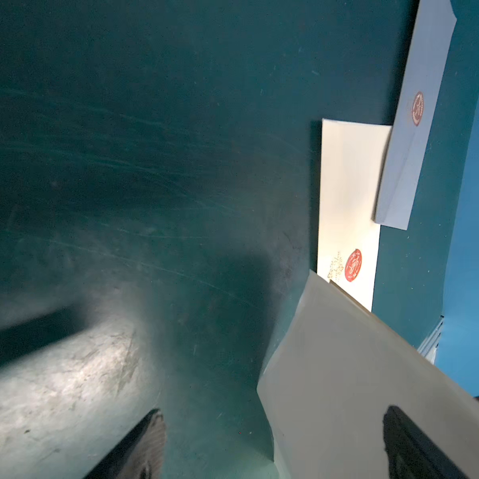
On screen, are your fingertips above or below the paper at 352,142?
below
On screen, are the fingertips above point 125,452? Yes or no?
yes
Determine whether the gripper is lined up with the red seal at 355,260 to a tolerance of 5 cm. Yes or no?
no
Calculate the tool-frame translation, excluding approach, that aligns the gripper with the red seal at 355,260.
7.7 cm right; 3.2 cm down
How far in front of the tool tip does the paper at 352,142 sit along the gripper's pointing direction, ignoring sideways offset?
16.3 cm
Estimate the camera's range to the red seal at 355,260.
25.7 cm
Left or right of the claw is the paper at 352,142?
right
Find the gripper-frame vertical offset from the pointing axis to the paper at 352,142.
6.7 cm up
